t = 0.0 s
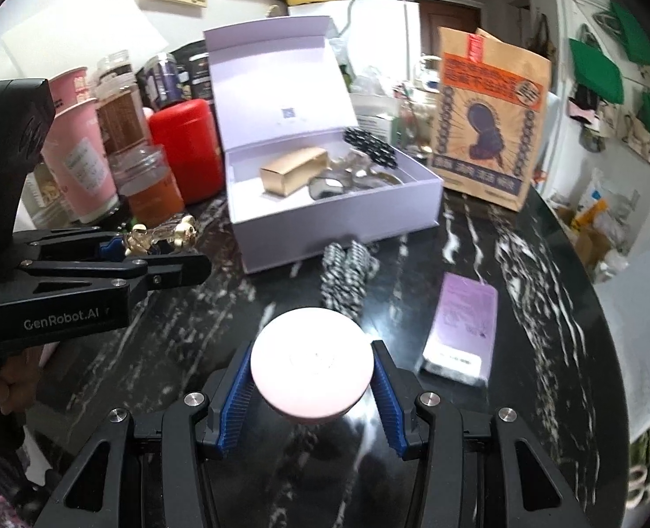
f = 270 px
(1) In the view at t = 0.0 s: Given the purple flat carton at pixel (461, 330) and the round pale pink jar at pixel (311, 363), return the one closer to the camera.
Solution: The round pale pink jar.
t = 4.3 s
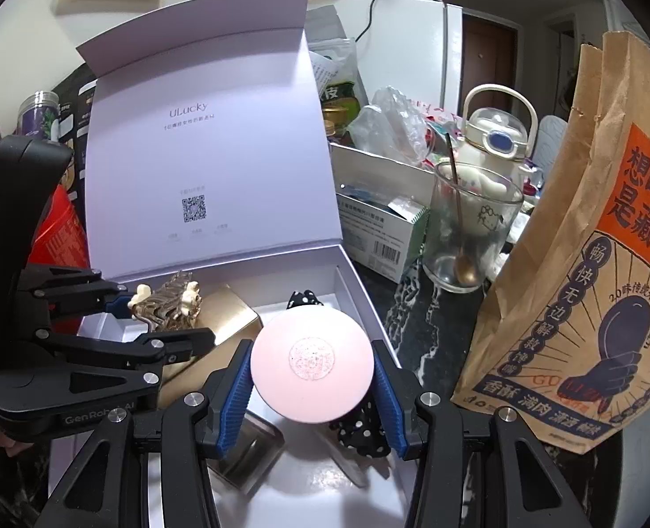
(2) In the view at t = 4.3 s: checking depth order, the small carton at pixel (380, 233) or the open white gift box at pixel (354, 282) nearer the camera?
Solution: The open white gift box.
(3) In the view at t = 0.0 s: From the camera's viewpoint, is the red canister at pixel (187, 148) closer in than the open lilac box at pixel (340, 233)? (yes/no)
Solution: No.
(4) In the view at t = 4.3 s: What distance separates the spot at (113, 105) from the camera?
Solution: Approx. 0.166 metres.
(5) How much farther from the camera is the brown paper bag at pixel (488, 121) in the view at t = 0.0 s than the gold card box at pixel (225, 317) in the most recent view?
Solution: 0.095 metres.
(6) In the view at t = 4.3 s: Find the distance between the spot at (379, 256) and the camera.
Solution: Approx. 0.258 metres.
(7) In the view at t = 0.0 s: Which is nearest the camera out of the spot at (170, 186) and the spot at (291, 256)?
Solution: The spot at (291, 256).
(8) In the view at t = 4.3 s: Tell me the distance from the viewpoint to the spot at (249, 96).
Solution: Approx. 0.191 metres.
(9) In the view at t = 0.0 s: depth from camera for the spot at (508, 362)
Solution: Approx. 0.169 metres.
